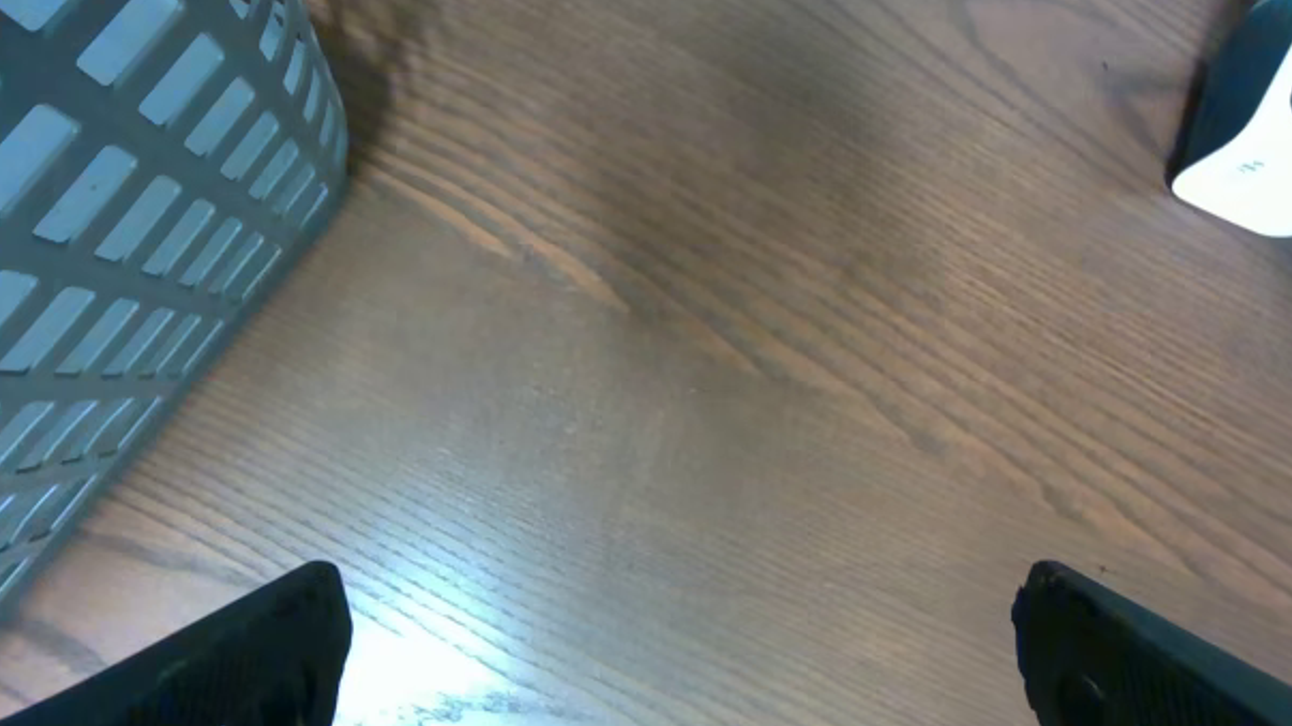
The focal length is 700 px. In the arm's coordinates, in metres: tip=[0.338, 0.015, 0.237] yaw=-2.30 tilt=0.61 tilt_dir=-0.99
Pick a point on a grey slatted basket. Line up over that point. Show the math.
Grey slatted basket: at (168, 118)
Going straight down, the gripper lands at: (582, 494)
Error right in the picture ≈ -0.114 m
Error up in the picture ≈ 0.102 m
Picture right, in the arm's axes = (cos(yaw), sin(yaw)) = (cos(-2.30), sin(-2.30)) = (-0.666, -0.746)
Picture up, in the arm's axes = (-sin(yaw), cos(yaw)) = (0.746, -0.666)
Move = error right × picture right + error up × picture up = -0.114 × (-0.666, -0.746) + 0.102 × (0.746, -0.666) = (0.152, 0.017) m
Goal = tip + move = (0.338, 0.015) + (0.152, 0.017) = (0.490, 0.032) m
Distance to move = √(0.152² + 0.017²) = 0.153 m
Already lined up (within 0.02 m)? 0.153 ≥ 0.02, so no
